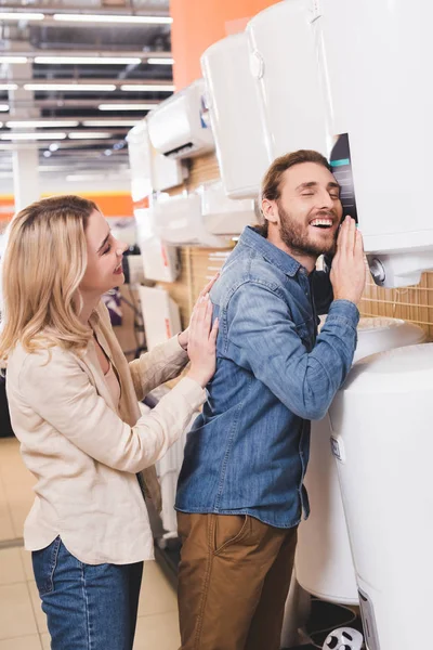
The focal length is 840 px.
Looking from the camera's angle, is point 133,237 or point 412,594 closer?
point 412,594

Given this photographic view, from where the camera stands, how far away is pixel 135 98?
1708cm

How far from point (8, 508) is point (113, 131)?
13895 mm

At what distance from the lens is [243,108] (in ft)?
8.08

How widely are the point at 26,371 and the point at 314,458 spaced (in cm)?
76

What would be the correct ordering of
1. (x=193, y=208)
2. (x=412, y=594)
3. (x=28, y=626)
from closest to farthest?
(x=412, y=594) < (x=28, y=626) < (x=193, y=208)

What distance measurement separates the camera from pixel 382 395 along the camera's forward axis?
59.2 inches

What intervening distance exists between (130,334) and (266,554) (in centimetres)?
590

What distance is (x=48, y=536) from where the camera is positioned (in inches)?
64.1

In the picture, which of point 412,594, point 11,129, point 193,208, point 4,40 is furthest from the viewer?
point 11,129

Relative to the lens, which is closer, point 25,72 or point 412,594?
point 412,594

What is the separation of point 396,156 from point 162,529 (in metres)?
2.80

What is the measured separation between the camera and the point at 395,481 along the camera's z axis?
59.4 inches

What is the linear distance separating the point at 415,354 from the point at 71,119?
15.2 meters

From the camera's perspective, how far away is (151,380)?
80.3 inches

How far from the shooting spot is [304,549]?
205cm

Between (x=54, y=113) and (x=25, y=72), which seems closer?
(x=25, y=72)

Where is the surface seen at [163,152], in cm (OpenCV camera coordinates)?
(-26, -85, 413)

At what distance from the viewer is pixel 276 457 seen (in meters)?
1.73

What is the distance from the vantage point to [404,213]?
57.4 inches

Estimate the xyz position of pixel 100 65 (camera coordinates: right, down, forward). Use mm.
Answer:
(-2027, -4517, 14594)

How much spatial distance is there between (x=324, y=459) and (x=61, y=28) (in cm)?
1239

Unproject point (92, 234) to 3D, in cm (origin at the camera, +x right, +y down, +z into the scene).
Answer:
(-24, -18, 165)
